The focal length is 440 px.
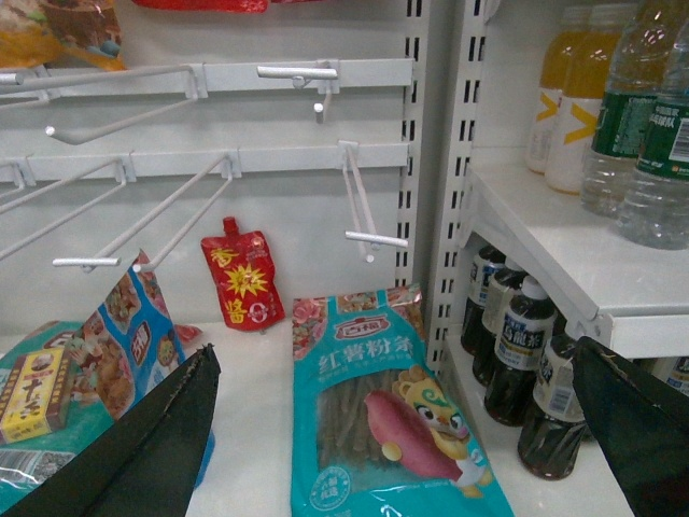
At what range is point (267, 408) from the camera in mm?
534

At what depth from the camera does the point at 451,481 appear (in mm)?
406

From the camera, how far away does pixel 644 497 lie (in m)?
0.081

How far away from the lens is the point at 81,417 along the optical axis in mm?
453

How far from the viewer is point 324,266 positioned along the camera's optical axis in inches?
26.07

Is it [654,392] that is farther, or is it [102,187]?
[102,187]

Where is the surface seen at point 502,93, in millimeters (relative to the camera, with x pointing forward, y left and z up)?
(553, -190, 230)

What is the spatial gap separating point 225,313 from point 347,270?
198mm

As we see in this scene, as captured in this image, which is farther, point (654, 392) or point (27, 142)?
point (27, 142)

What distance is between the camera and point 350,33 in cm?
50.3

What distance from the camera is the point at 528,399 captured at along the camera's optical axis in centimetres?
54.2

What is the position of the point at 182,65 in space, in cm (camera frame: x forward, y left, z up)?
(47.2, 19.0, 22.8)

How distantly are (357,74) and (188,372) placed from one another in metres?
0.488

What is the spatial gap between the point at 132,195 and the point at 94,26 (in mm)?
207

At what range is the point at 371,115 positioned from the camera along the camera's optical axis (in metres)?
0.553

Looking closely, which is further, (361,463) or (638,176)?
(361,463)

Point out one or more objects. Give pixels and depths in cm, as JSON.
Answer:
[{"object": "teal snack packet", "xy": [382, 409], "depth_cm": 46.7}]

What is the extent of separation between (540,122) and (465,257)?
0.227m
